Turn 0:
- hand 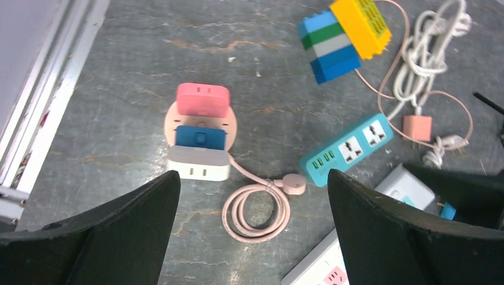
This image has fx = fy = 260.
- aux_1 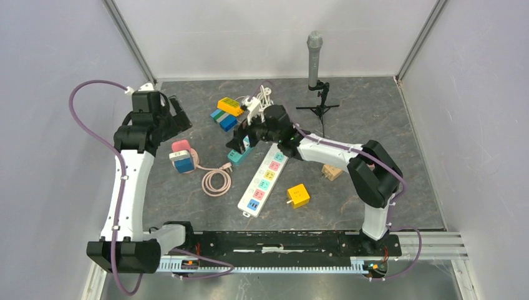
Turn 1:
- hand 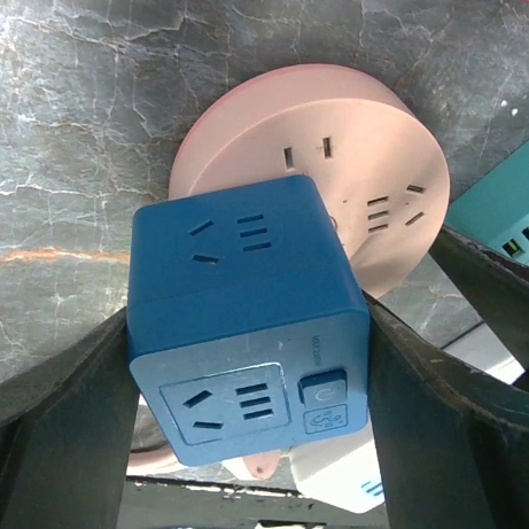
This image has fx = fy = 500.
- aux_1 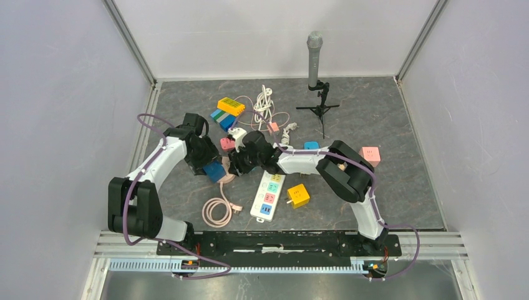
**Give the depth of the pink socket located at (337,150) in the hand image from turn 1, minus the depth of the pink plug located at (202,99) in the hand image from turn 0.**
-15.8 centimetres

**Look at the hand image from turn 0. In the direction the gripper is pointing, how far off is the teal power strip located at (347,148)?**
17.1 centimetres

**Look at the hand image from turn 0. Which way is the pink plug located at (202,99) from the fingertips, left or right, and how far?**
left 6.2 centimetres

